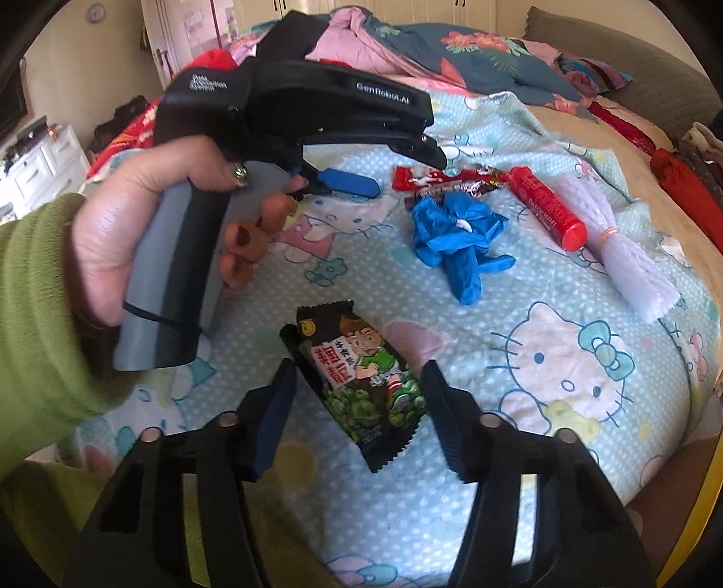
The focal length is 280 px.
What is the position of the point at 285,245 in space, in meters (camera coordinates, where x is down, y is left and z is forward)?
(-0.037, 0.054, 0.195)

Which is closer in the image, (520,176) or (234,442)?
(234,442)

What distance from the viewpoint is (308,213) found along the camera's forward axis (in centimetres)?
21.5

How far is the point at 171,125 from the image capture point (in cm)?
7.0

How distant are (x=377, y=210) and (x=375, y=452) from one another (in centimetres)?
17.5

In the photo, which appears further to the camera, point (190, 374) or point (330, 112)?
point (190, 374)

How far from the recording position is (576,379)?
112mm

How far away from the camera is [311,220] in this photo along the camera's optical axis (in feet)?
0.688

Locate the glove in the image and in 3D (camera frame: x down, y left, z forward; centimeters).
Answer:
(456,230), at (-3.9, -5.7, 15.4)

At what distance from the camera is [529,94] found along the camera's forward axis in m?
0.526

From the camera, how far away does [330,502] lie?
0.095m

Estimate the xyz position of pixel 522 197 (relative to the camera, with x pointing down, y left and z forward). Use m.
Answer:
(-0.087, -0.143, 0.203)

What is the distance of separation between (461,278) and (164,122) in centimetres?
16.1

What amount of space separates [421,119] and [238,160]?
86 mm

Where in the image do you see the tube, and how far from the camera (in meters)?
(546,206), 0.175 meters

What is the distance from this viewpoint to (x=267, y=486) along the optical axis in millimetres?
100

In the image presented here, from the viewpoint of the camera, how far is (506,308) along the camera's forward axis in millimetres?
144

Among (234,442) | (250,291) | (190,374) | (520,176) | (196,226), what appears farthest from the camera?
(520,176)
